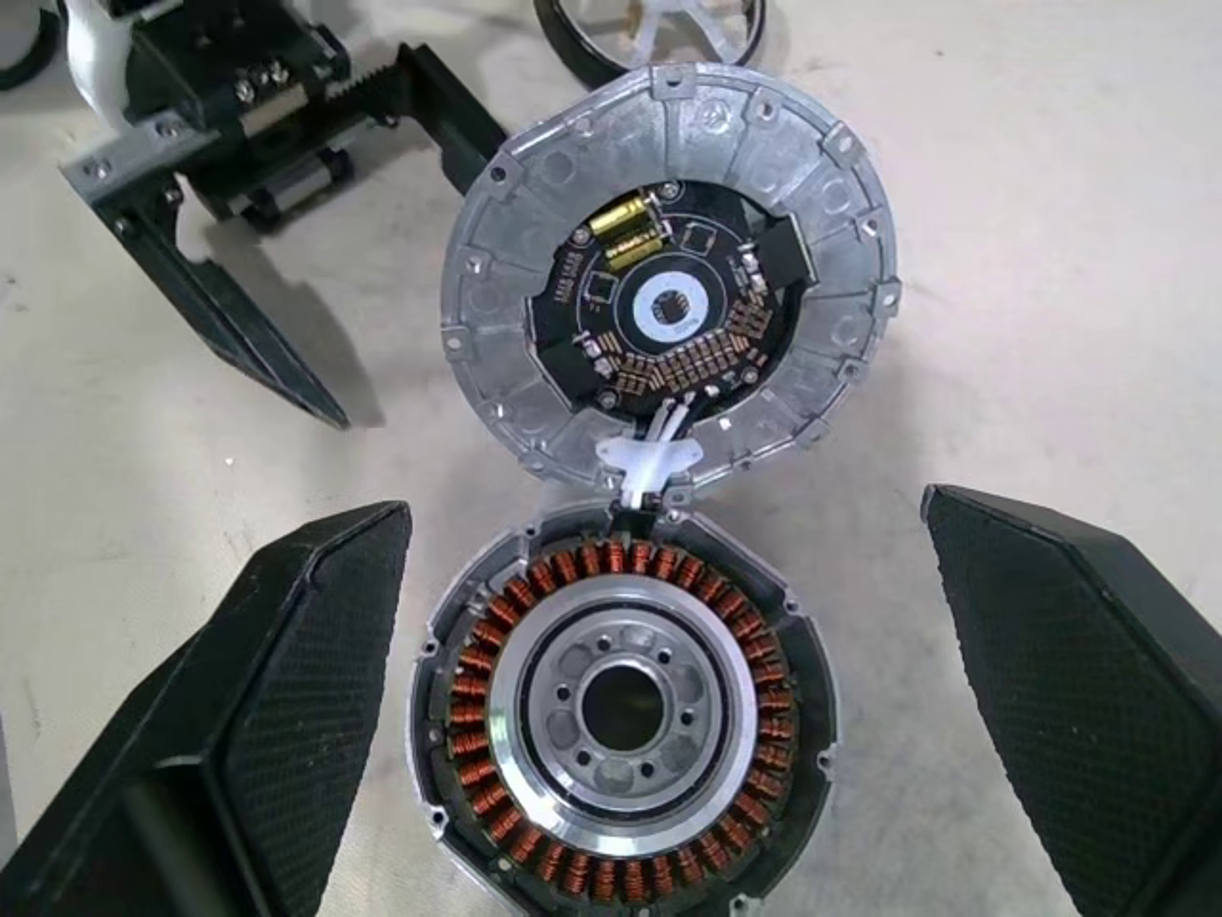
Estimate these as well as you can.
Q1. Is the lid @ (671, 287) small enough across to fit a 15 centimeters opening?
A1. Yes

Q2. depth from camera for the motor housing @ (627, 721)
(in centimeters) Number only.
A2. 15.4

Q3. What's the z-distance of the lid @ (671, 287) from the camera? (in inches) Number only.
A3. 5.8

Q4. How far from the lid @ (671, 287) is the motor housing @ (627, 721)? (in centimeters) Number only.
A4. 8.8

